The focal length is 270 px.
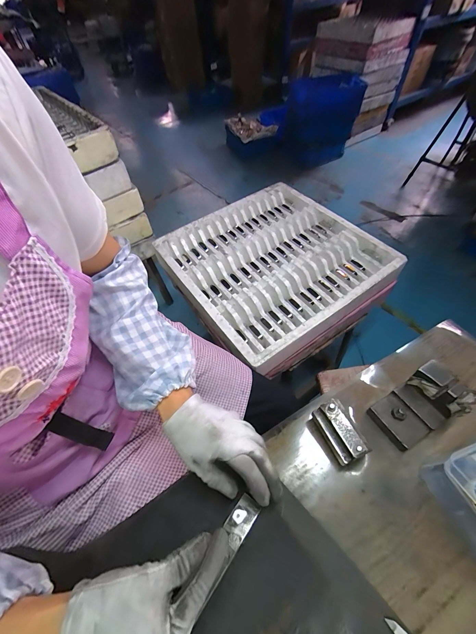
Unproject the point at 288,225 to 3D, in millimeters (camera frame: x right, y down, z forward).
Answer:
(167, -302, 882)

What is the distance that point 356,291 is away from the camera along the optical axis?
0.698 metres

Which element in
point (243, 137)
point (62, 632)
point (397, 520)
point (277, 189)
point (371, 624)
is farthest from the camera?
point (243, 137)

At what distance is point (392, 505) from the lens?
31.8cm

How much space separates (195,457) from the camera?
29.6 centimetres

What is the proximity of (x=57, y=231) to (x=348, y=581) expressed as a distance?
454mm

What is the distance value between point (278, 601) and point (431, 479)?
0.721 feet

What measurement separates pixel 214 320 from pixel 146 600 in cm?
51.7

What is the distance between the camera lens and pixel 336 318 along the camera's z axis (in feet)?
2.319

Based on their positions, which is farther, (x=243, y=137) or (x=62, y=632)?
(x=243, y=137)

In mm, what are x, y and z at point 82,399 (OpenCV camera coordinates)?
(-207, 109, 355)

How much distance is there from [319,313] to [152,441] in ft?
1.547

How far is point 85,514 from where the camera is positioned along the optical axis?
366 mm

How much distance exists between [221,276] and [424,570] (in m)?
0.680

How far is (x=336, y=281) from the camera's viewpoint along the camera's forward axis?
76.4 centimetres

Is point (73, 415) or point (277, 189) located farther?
point (277, 189)

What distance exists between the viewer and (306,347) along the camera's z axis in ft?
2.348

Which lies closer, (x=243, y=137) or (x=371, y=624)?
(x=371, y=624)

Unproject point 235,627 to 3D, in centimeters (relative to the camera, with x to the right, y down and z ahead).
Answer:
(-0.2, 30.8, 26.5)

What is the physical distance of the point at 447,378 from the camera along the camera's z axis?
0.334 metres

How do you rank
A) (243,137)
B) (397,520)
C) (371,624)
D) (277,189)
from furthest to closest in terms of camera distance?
(243,137)
(277,189)
(397,520)
(371,624)

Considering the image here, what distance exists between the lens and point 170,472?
418 mm

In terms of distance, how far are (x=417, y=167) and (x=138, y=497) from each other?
2925mm
